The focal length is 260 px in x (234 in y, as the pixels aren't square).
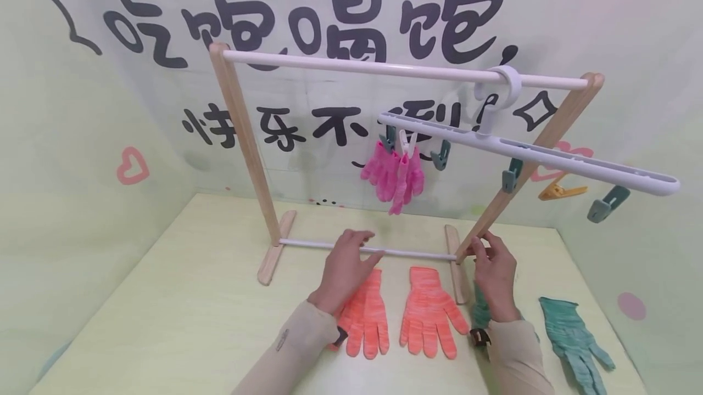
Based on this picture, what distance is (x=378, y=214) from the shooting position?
0.735m

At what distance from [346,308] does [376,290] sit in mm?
74

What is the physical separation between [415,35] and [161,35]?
397mm

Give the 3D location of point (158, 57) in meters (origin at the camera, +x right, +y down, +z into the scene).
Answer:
(-0.339, -0.255, 0.440)

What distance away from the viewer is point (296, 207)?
2.394 feet

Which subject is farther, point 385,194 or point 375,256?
point 385,194

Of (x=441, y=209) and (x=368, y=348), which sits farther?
(x=441, y=209)

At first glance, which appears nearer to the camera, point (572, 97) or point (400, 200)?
point (572, 97)

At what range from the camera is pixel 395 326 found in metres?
0.505

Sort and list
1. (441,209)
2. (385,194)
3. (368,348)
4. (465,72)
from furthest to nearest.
(441,209), (385,194), (368,348), (465,72)

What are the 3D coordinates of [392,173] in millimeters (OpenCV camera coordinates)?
(62, -49, 523)

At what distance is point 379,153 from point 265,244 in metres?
0.354

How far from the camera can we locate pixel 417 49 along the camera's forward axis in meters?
0.405

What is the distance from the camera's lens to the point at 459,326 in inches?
19.91

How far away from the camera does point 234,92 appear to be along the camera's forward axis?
34.0 centimetres

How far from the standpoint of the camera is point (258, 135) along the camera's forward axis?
555 millimetres

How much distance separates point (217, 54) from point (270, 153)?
300 millimetres

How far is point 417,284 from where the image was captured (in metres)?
0.569

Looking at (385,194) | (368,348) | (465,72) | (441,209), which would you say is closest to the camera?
(465,72)

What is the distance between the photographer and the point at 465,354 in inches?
18.69

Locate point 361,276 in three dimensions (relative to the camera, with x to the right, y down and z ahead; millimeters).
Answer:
(1, 149, 435)

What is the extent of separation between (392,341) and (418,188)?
328 millimetres

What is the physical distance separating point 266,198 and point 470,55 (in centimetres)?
44.1
